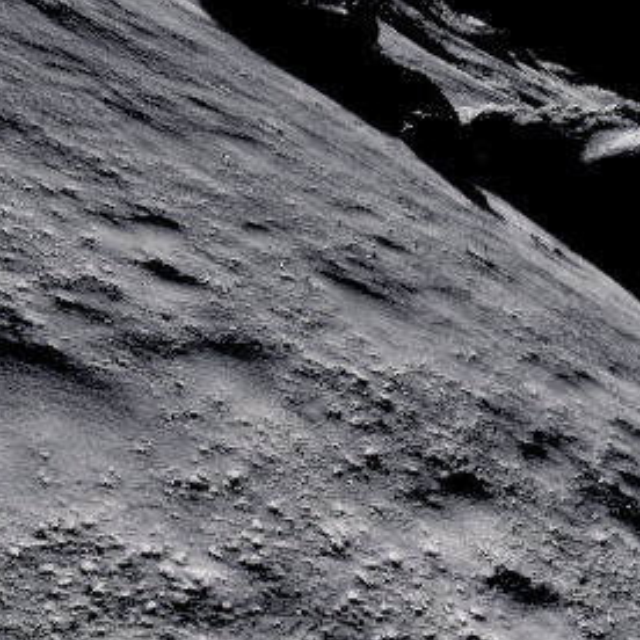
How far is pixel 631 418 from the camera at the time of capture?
9.40 meters

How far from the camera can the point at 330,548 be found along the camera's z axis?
531 cm

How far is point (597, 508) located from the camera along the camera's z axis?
7.22m

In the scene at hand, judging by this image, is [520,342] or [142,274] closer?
[142,274]

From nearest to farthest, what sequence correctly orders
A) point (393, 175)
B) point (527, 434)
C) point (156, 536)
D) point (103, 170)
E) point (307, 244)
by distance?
point (156, 536) < point (527, 434) < point (103, 170) < point (307, 244) < point (393, 175)

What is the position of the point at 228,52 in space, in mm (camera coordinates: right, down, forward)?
(-2033, -6060, 16523)

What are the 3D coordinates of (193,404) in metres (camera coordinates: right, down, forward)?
(-0.87, 0.56, 5.95)

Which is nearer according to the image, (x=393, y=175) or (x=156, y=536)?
(x=156, y=536)

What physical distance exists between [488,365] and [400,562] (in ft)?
12.2

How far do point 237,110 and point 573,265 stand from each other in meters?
8.60

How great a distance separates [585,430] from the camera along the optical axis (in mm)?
8510

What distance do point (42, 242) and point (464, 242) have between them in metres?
7.68

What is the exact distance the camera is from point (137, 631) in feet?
14.1

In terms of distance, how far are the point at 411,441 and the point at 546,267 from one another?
849 centimetres

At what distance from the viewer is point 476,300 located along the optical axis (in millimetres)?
10369

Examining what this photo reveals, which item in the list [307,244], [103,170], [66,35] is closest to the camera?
[103,170]

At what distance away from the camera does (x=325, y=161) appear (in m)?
12.9

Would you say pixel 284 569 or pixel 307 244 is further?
pixel 307 244

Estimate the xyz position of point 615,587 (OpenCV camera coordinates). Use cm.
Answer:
(247, 217, 629)

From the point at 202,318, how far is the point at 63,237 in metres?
1.45

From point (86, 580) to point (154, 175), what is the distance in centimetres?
567

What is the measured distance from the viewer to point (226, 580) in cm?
477

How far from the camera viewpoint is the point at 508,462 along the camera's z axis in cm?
720
